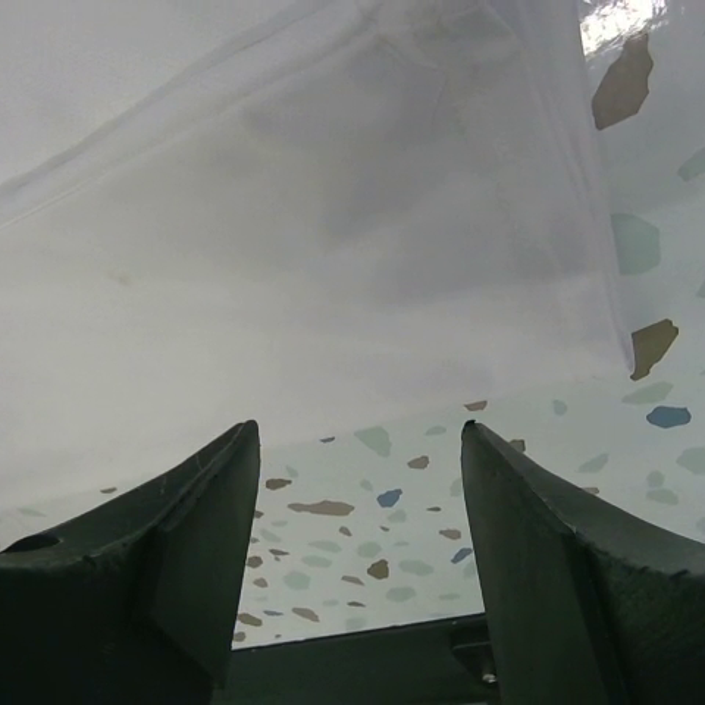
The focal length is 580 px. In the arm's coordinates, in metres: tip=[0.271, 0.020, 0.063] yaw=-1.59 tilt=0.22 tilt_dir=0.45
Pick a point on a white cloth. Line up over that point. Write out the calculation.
White cloth: pixel (344, 231)
Going straight down, the gripper lands at: (377, 308)
Offset right in the image ≈ -0.011 m
Offset up in the image ≈ 0.029 m
Image right, in the arm's axes = (cos(yaw), sin(yaw)) = (cos(-1.59), sin(-1.59)) = (-0.019, -1.000)
Image up, in the arm's axes = (-sin(yaw), cos(yaw)) = (1.000, -0.019)
Move = offset right * image right + offset up * image up = -0.011 * (-0.019, -1.000) + 0.029 * (1.000, -0.019) = (0.029, 0.010) m
Target = tip + move = (0.271, 0.020) + (0.029, 0.010) = (0.300, 0.030) m
Distance to move = sqrt(0.029^2 + 0.010^2) = 0.031 m
Lined up already (within 0.02 m)? 0.031 >= 0.02, so no
